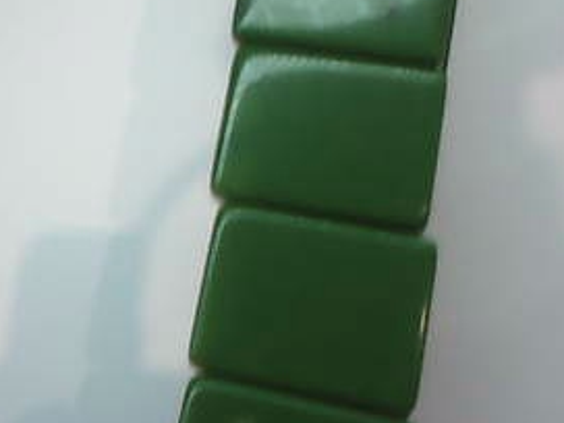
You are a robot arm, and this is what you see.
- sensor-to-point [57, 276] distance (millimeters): 229
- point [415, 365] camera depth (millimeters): 179
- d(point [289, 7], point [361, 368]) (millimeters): 73
